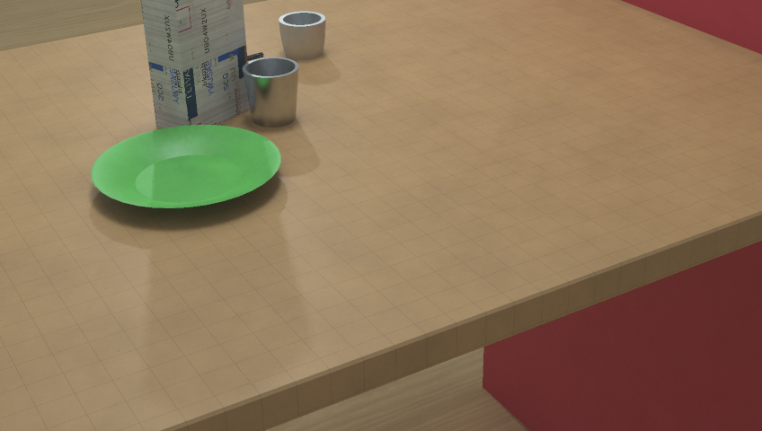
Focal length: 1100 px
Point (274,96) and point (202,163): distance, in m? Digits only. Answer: 0.105
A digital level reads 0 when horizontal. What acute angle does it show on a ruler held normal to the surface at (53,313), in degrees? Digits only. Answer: 90
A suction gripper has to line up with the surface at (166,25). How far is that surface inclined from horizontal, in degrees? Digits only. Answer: 90
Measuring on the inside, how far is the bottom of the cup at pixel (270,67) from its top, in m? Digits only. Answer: 0.051
